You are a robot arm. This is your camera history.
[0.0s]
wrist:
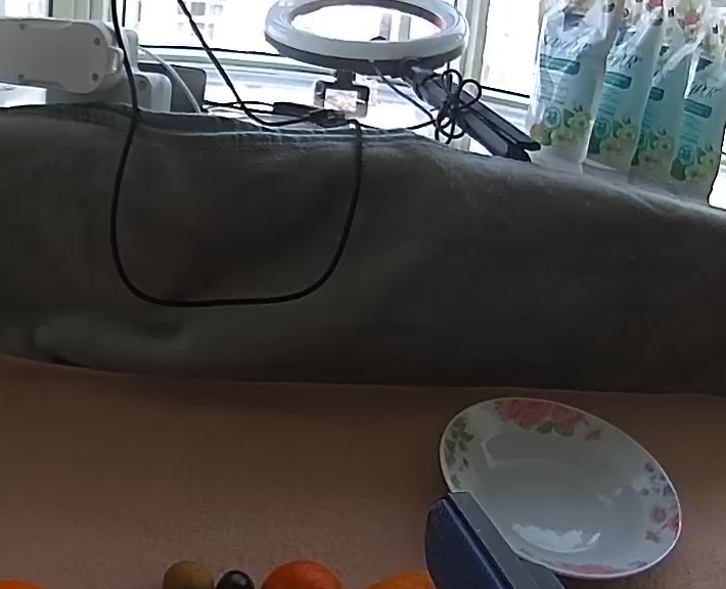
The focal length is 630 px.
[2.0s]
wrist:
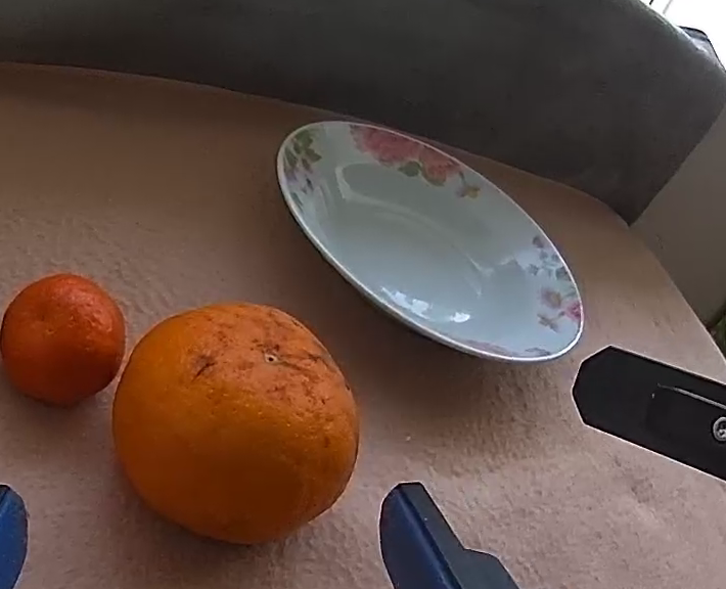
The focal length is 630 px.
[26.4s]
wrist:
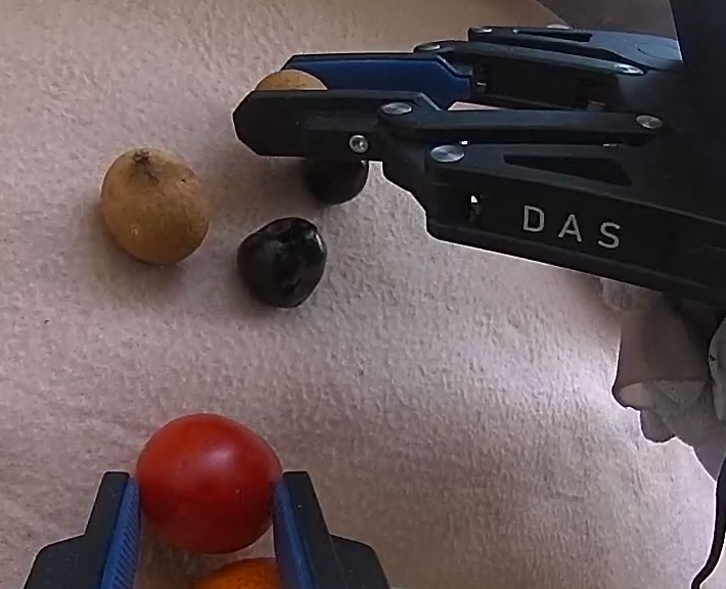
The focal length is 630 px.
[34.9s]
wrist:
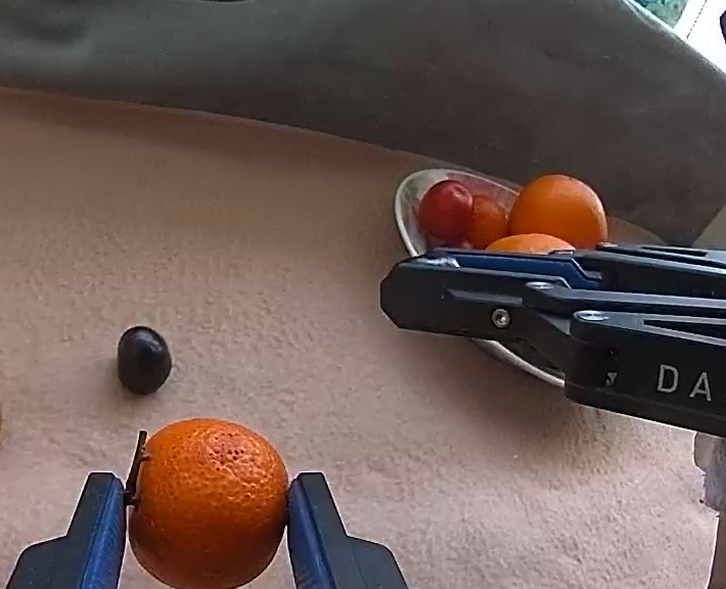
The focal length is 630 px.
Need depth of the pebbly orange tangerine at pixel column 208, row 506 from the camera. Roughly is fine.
The distance from the camera to the pebbly orange tangerine at pixel column 208, row 506 comes out to 11 cm.
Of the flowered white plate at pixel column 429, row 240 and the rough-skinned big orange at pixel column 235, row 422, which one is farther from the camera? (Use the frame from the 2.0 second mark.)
Of the rough-skinned big orange at pixel column 235, row 422 and the flowered white plate at pixel column 429, row 240, the one with the larger depth is the flowered white plate.
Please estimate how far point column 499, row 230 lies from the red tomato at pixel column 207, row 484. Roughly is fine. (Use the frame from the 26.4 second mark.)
Going straight from point column 499, row 230 to the red tomato at pixel column 207, row 484 covers 7 cm.
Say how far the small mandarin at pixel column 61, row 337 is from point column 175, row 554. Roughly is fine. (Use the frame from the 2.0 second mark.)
The real-world distance between the small mandarin at pixel column 61, row 337 and point column 175, row 554 is approximately 7 cm.
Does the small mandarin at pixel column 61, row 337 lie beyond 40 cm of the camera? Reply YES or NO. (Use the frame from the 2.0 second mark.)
NO
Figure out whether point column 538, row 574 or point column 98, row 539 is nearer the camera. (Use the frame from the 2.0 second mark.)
For point column 98, row 539 versus point column 538, row 574, closer to the camera is point column 98, row 539.
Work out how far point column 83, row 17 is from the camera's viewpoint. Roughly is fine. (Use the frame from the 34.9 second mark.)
Looking through the camera, point column 83, row 17 is about 29 cm away.
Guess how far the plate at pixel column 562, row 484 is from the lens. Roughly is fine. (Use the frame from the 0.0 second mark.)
Relative to the camera, the plate at pixel column 562, row 484 sits at a depth of 42 cm.
